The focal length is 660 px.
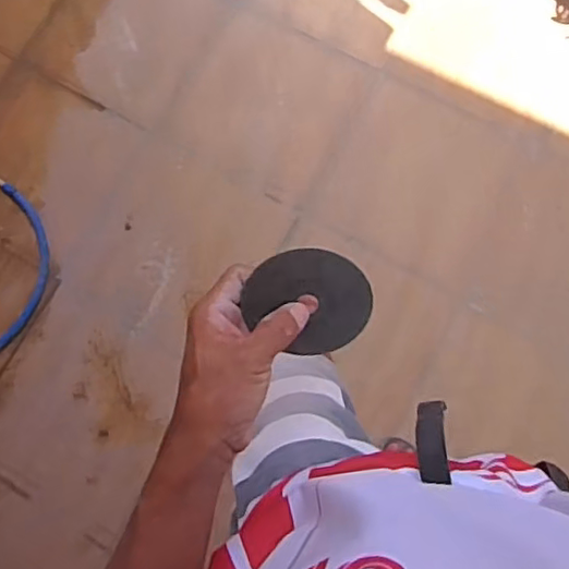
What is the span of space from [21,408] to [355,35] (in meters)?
1.092

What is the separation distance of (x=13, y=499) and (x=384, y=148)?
105.3cm

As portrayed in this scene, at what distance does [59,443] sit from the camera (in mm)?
1395

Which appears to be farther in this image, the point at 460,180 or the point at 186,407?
the point at 460,180

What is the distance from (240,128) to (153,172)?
0.717 feet

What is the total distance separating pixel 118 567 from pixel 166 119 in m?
1.147

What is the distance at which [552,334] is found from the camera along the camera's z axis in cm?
137.5

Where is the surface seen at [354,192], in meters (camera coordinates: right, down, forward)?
(0.151, -0.203, 1.396)

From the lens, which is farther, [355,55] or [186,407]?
[355,55]

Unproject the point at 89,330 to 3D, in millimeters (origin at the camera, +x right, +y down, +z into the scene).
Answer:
(-407, 89, 1398)

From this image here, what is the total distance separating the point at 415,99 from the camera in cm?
142.4

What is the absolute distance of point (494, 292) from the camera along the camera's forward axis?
139.1 cm

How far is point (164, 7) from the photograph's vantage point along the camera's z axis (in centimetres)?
148.3

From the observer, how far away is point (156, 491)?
1.415 feet

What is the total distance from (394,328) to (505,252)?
29.8 centimetres

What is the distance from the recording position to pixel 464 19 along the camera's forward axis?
1.448 m

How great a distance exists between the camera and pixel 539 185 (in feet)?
4.668

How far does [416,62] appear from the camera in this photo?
1.456 meters

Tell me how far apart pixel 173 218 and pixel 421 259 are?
537mm

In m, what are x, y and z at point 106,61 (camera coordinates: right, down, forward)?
(-0.414, -0.520, 1.460)

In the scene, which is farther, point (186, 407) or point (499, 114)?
point (499, 114)
